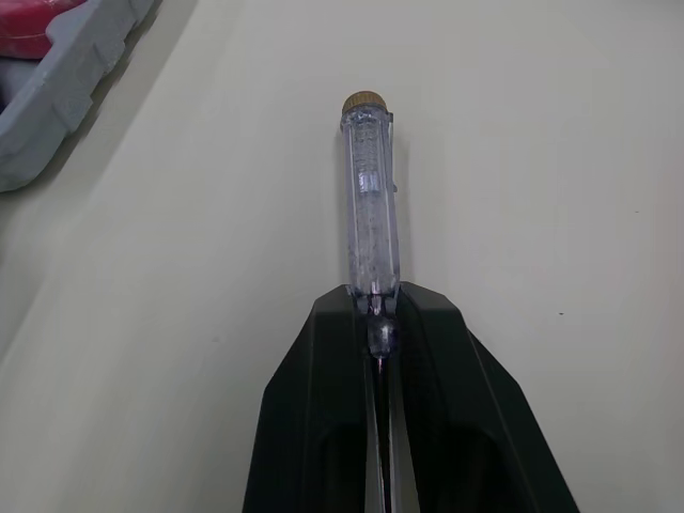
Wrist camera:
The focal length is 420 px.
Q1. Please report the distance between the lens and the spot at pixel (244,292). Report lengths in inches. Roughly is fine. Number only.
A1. 4

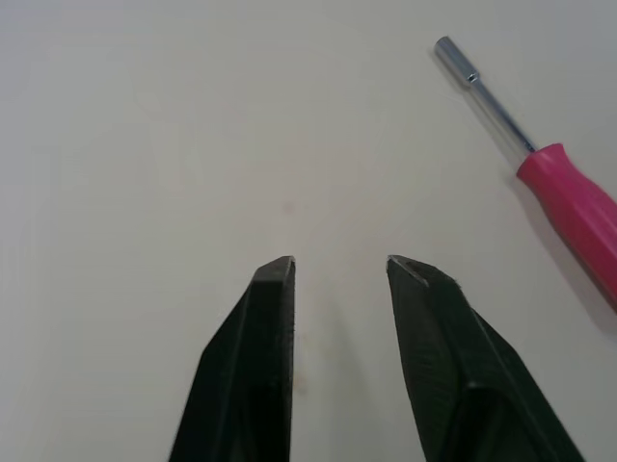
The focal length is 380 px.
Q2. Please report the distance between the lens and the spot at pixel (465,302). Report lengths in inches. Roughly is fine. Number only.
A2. 3

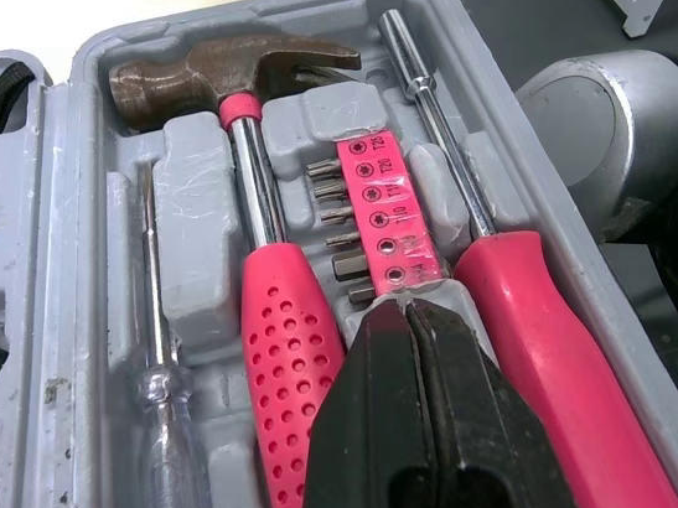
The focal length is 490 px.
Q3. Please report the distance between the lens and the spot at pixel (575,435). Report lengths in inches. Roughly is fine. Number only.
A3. 3

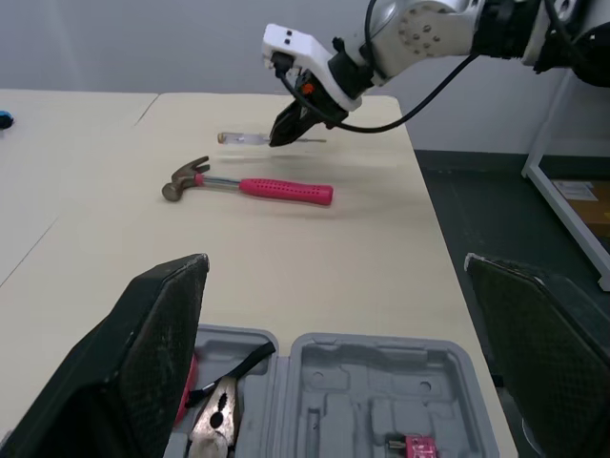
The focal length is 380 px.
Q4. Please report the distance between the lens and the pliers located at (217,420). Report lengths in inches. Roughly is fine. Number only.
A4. 9

